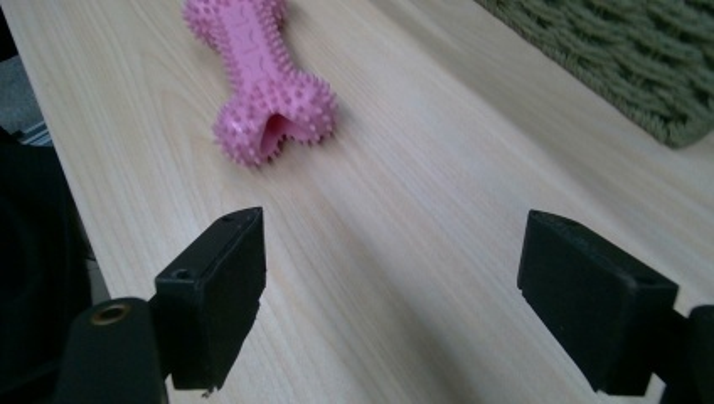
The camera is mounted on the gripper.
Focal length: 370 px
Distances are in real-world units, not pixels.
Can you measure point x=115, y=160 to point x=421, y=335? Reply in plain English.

The estimated distance from point x=421, y=335 to point x=115, y=160 is 0.182 meters.

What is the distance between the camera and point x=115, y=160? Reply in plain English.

The distance from the camera to point x=115, y=160 is 0.198 meters.

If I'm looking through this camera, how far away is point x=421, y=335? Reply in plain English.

In camera coordinates, point x=421, y=335 has a depth of 0.143 meters.

